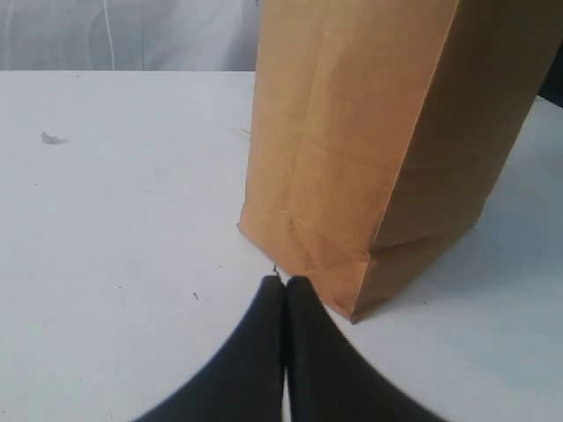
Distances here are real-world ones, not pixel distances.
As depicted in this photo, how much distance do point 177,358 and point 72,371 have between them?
0.196 feet

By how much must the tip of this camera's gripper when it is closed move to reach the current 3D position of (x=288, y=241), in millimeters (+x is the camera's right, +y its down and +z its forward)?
(5, 6, 209)

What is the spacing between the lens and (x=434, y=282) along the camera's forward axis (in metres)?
0.371

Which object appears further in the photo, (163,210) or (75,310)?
(163,210)

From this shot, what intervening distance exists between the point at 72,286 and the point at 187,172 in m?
0.181

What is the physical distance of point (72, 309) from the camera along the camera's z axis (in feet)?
0.965

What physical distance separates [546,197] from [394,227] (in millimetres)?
361

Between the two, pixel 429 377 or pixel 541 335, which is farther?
pixel 541 335

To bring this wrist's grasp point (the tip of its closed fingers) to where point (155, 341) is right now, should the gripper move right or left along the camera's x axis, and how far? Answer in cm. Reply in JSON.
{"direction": "left", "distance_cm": 8.2}

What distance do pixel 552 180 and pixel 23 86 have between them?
0.717 metres

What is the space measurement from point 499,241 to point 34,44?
0.681 metres

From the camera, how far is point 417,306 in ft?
1.126

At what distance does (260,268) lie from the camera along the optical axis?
352mm

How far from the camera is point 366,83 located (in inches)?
9.34

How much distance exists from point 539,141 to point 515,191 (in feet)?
0.698

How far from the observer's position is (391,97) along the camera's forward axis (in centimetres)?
23.1

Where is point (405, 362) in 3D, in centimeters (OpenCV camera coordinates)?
(8.6, 11.6, 29.6)

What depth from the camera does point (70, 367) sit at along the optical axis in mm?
259

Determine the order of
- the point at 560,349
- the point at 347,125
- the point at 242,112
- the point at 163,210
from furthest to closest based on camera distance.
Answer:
the point at 242,112, the point at 163,210, the point at 560,349, the point at 347,125

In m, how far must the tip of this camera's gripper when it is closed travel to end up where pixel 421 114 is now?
0.147

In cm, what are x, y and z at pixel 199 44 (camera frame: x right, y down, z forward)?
(-13.7, -25.1, 74.0)

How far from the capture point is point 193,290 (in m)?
0.323

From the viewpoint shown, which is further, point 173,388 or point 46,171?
point 46,171

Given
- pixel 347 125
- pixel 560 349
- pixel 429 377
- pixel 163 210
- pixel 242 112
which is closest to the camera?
pixel 347 125

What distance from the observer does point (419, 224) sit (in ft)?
0.951

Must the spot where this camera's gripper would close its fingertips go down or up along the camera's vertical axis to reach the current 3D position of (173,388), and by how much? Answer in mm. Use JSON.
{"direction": "down", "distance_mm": 83}

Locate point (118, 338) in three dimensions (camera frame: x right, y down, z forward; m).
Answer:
(-0.104, 0.094, 0.280)
